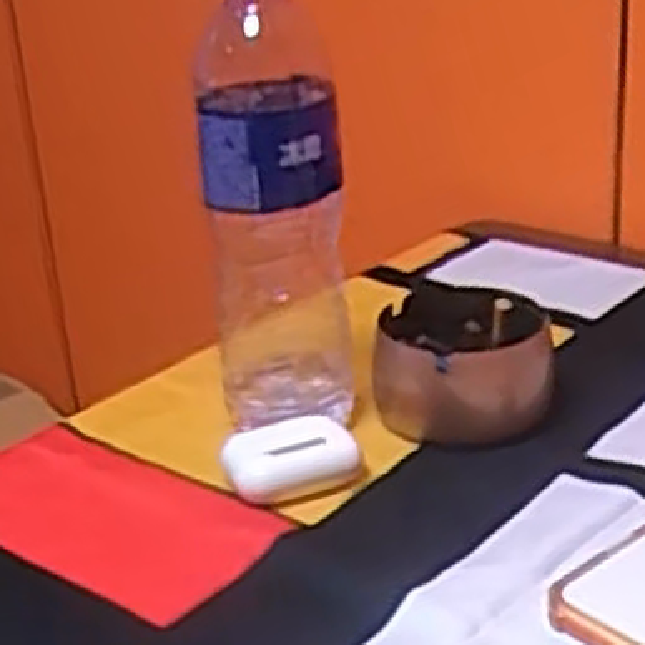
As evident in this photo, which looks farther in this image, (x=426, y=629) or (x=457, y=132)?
(x=457, y=132)

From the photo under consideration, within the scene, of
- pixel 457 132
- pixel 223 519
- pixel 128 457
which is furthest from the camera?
pixel 457 132

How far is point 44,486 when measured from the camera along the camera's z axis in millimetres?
604

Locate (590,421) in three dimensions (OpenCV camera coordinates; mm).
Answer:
(129, 48, 628)

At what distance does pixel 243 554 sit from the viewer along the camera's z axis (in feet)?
1.819

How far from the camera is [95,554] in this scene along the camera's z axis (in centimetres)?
55.9

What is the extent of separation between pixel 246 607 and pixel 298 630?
0.110 ft

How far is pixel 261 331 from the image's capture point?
75.0 centimetres

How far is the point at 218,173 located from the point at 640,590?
255mm

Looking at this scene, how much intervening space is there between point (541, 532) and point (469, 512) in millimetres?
32

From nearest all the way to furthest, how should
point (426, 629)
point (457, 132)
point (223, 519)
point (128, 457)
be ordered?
point (426, 629) → point (223, 519) → point (128, 457) → point (457, 132)

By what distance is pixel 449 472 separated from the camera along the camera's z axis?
1.985ft

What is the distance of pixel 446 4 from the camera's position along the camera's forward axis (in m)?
0.733

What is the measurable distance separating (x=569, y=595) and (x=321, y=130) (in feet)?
0.753

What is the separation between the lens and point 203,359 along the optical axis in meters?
0.712

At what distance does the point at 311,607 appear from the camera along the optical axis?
51.2 centimetres

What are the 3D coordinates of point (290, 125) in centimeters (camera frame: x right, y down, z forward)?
(-1.4, -8.5, 57.2)

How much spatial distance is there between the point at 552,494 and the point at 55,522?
0.726 feet

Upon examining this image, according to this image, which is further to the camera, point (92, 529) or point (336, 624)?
point (92, 529)

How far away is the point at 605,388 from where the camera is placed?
658 millimetres

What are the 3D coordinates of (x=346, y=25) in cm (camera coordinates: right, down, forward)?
(1.4, -17.7, 78.9)

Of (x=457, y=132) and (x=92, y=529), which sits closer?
(x=92, y=529)

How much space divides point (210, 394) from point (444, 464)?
0.451 feet
